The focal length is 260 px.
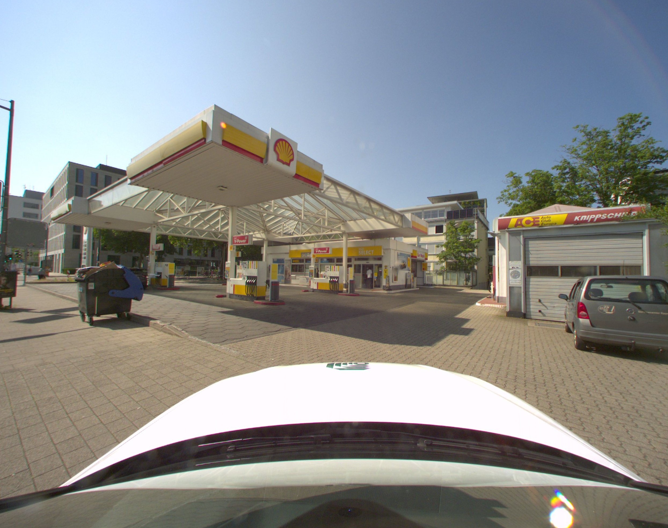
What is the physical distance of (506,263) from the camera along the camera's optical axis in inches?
388

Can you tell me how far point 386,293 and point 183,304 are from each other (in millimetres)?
12709

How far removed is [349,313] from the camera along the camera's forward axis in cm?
960

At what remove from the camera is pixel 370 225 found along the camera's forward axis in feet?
70.6

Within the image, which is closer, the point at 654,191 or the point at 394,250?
the point at 394,250

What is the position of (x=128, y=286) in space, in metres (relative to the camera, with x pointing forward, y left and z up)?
(7.33, 5.58, -0.61)

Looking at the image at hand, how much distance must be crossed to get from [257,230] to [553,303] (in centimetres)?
2739

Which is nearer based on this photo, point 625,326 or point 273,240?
point 625,326

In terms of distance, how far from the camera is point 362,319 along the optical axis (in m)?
8.37

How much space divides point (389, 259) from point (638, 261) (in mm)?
14709

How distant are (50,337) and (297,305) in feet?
23.7

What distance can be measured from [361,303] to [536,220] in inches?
362

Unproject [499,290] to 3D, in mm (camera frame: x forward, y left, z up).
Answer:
(13145, -8564, -1333)

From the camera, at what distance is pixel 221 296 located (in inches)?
550

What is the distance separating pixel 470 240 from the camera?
34682mm

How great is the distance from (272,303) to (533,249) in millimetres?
10721

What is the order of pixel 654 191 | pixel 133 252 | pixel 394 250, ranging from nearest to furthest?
pixel 394 250 → pixel 654 191 → pixel 133 252

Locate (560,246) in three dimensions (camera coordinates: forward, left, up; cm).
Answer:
(895, -807, 60)

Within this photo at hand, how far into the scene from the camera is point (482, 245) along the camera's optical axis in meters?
36.5

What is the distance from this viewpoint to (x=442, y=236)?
119 feet

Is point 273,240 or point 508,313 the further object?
point 273,240

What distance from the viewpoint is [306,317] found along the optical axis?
862 cm

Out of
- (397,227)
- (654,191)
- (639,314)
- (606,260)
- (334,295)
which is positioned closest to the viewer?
(639,314)
